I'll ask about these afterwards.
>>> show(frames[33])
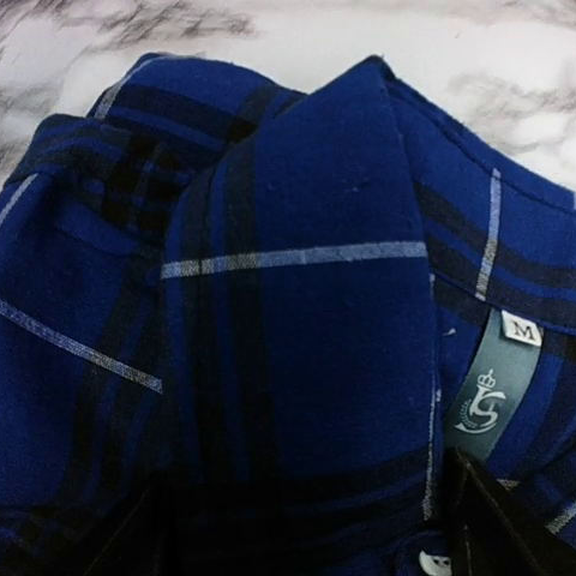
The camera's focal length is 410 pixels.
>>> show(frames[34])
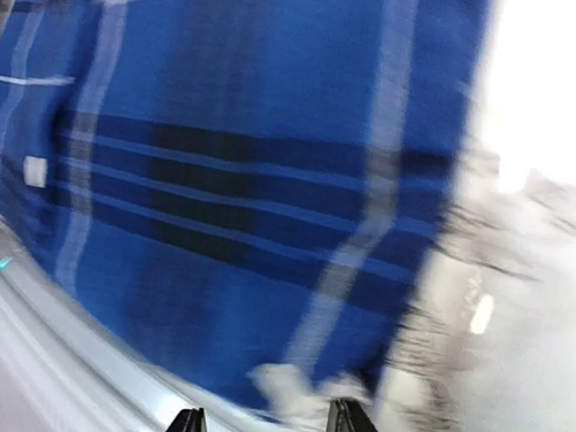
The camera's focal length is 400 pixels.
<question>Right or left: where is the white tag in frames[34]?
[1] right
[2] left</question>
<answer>2</answer>
